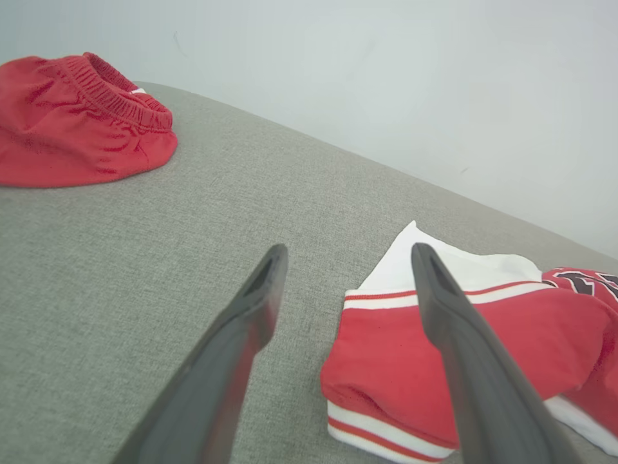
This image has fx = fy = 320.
* **distance the elastic waistband seen at 112,96 to the garment seen at 512,334:** 325 millimetres
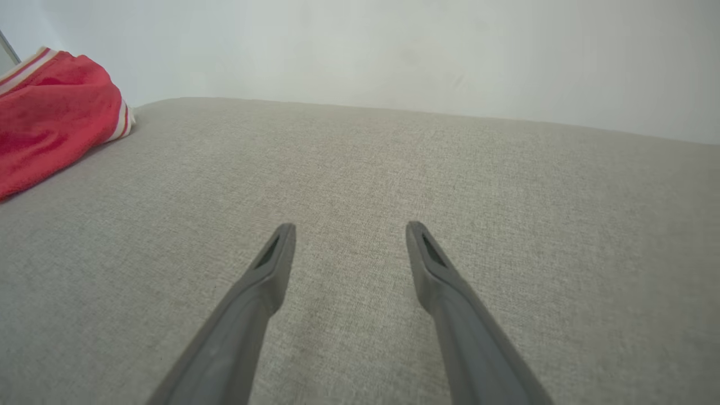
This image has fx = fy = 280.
* **distance the spot at pixel 581,368 to the pale wall seen at 393,51:** 499 millimetres
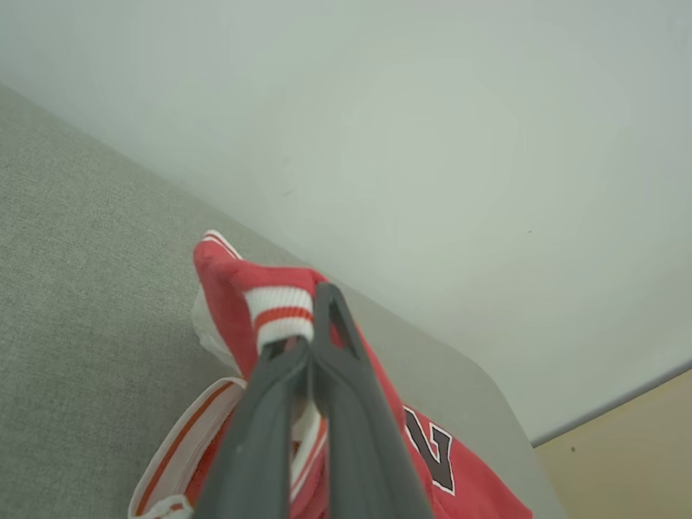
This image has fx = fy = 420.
* **distance the spot at pixel 42,52 to the spot at pixel 647,188:** 864 millimetres
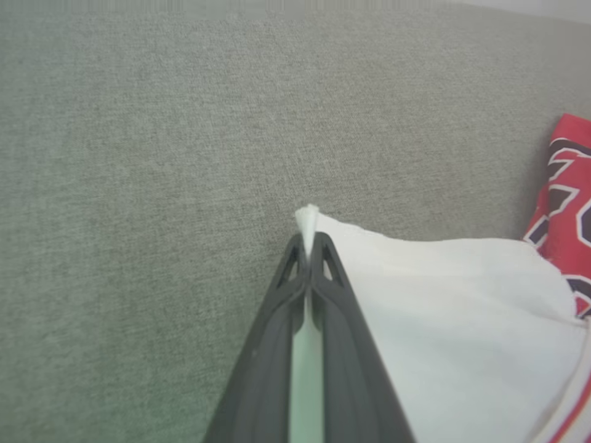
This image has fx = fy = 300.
* **distance the garment seen at 465,320 to the spot at pixel 127,150:** 162 millimetres
